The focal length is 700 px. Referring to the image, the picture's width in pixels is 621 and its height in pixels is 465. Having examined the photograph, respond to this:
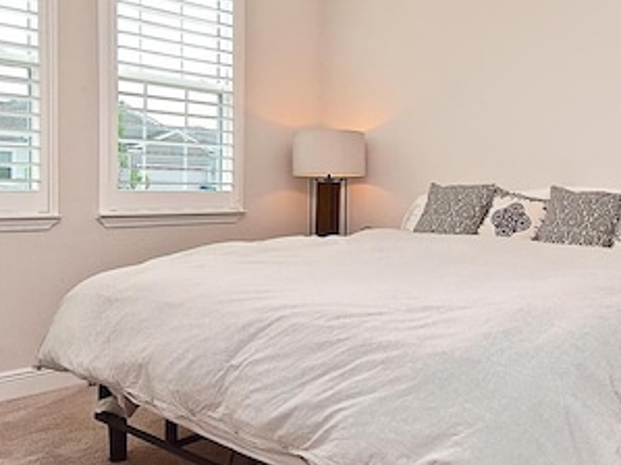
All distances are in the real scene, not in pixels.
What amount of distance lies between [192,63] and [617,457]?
311 centimetres

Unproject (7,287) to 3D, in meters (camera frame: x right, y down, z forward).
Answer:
(-1.36, 0.24, 3.23)

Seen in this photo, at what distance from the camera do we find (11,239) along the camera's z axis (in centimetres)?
323

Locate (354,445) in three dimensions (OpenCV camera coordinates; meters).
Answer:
(0.09, 0.42, 1.40)

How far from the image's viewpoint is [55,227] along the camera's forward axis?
132 inches

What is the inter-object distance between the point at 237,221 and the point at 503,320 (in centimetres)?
279

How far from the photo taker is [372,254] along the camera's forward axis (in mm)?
2544

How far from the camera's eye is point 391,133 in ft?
13.8

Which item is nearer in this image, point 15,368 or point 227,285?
point 227,285

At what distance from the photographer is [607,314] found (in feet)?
5.10

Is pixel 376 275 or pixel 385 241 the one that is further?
pixel 385 241

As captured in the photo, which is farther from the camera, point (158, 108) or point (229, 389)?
point (158, 108)

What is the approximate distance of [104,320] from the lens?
2167 millimetres

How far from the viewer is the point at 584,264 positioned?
2256mm

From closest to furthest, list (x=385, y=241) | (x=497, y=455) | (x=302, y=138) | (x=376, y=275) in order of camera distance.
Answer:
(x=497, y=455)
(x=376, y=275)
(x=385, y=241)
(x=302, y=138)

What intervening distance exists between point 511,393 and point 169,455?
162 cm

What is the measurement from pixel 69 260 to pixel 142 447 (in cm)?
115

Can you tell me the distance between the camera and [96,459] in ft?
8.29

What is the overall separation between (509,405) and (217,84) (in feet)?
10.0

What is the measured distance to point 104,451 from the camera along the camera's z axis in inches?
103

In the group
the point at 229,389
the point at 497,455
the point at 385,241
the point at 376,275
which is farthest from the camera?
the point at 385,241

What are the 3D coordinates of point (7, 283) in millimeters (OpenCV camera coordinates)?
(-1354, 224, 3229)

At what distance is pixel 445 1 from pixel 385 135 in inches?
34.1
